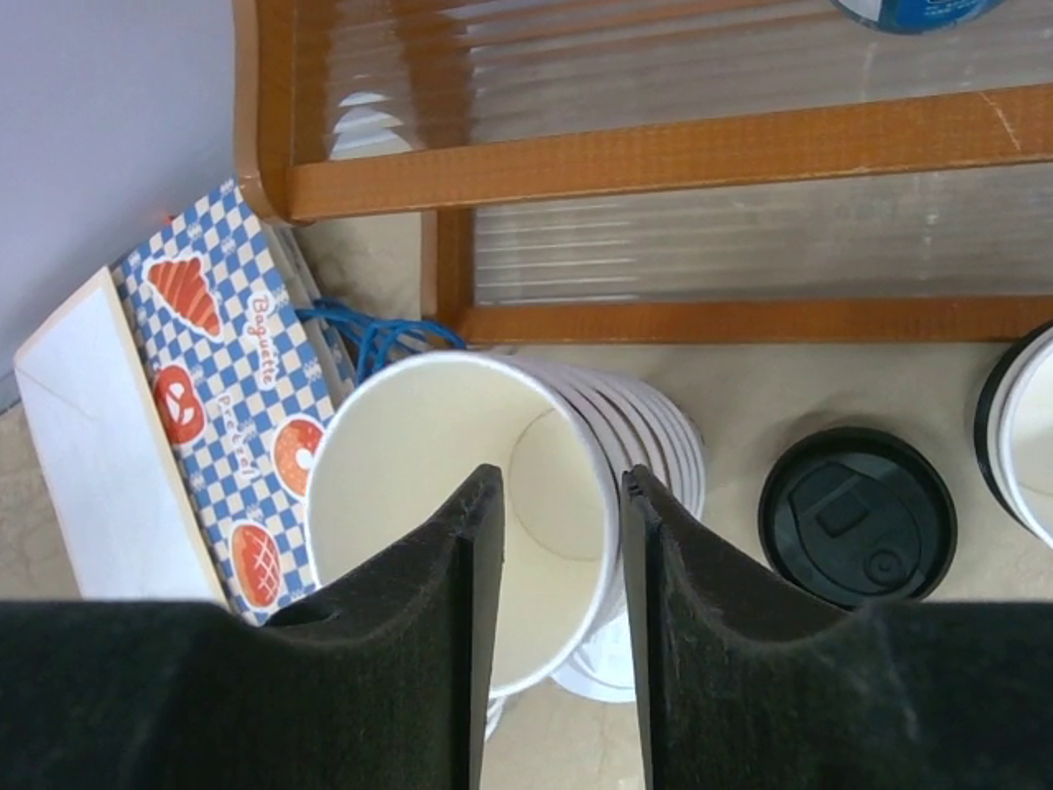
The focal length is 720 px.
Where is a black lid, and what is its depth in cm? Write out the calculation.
Pixel: (859, 522)
Endpoints: (759, 518), (955, 518)
Size in pixels = 955 - 759 = 196 px
Real size ≈ 8.5 cm
Distance from the camera = focal length × real size / size in pixels = 720 × 8.5 / 196 = 31.2 cm
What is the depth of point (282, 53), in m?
0.264
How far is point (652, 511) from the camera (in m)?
0.113
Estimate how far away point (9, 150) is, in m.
0.368
